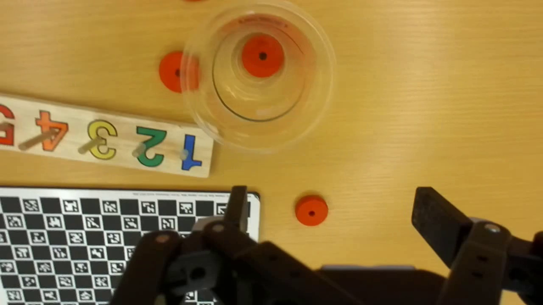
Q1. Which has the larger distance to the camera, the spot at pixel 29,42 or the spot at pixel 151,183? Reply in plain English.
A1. Comparing the spot at pixel 151,183 and the spot at pixel 29,42, the more distant object is the spot at pixel 151,183.

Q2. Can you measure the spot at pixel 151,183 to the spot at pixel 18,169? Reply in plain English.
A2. From the spot at pixel 151,183 to the spot at pixel 18,169 it is 0.13 m.

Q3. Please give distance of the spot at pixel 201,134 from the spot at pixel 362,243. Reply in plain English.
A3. The vector from the spot at pixel 201,134 to the spot at pixel 362,243 has a length of 0.23 m.

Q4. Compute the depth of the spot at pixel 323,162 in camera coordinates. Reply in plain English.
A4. In camera coordinates, the spot at pixel 323,162 has a depth of 0.33 m.

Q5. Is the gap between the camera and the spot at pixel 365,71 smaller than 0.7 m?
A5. Yes.

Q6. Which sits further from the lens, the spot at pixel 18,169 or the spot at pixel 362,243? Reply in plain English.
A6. Of the spot at pixel 362,243 and the spot at pixel 18,169, the one with the larger depth is the spot at pixel 362,243.

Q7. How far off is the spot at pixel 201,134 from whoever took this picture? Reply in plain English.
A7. From the look of it, the spot at pixel 201,134 is 0.30 m from the camera.

